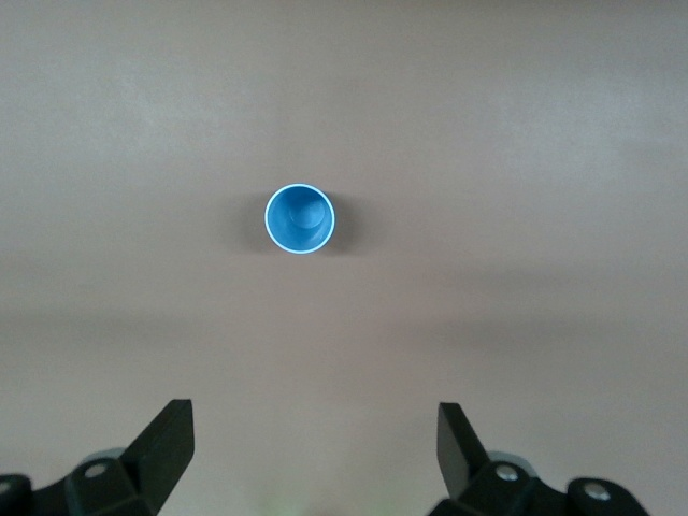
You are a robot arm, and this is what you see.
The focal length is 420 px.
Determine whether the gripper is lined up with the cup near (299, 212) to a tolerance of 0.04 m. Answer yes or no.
No.
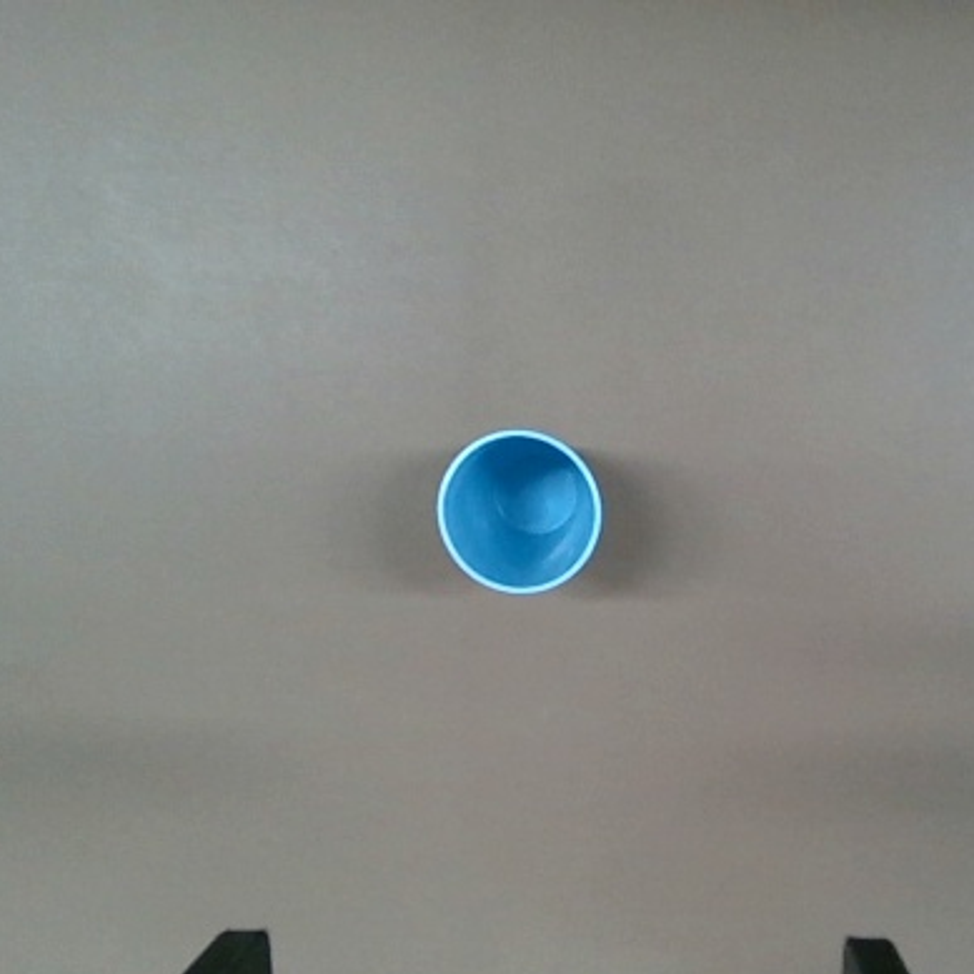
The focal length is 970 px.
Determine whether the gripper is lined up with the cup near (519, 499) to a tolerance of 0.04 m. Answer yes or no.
No.
